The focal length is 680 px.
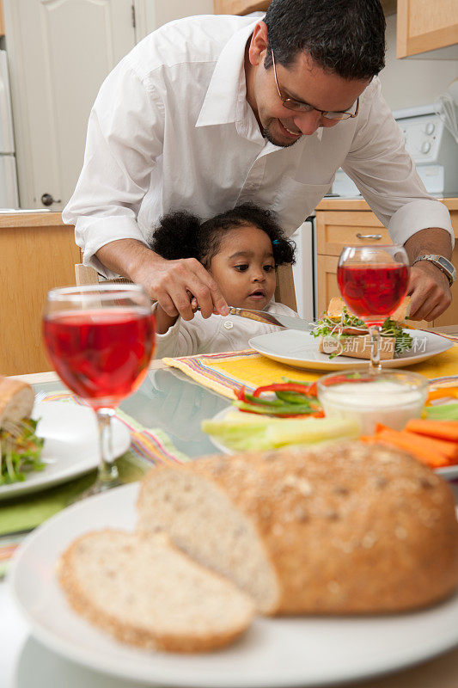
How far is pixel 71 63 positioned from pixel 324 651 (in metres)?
5.18

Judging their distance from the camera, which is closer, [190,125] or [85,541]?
[85,541]

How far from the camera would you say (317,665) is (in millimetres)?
368

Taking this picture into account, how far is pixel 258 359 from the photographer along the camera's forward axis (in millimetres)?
1274

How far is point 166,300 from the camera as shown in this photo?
1444 millimetres

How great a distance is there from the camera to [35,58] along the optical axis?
4820 mm

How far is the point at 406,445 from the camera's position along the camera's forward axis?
62 cm

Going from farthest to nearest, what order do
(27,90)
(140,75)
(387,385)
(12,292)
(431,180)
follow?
(27,90) > (431,180) > (12,292) > (140,75) > (387,385)

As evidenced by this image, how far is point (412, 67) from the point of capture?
4055 millimetres

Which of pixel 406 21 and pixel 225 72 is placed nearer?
pixel 225 72

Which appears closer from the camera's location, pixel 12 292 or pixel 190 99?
pixel 190 99

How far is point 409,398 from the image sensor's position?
729mm

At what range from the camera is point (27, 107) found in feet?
15.9

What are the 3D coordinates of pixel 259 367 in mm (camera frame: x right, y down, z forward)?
(54, 42, 1208)

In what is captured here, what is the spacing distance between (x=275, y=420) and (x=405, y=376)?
18 cm

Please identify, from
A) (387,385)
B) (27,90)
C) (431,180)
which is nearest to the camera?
(387,385)

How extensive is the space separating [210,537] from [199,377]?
2.25ft

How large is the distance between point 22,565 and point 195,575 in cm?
12

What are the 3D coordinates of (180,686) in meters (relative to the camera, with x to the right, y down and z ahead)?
(-0.03, 0.19, 0.38)

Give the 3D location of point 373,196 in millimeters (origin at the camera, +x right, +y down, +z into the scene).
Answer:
(487, -497, 2283)

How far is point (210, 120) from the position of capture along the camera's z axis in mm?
1876

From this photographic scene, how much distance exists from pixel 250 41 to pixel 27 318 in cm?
169

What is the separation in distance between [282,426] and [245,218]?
1466 mm
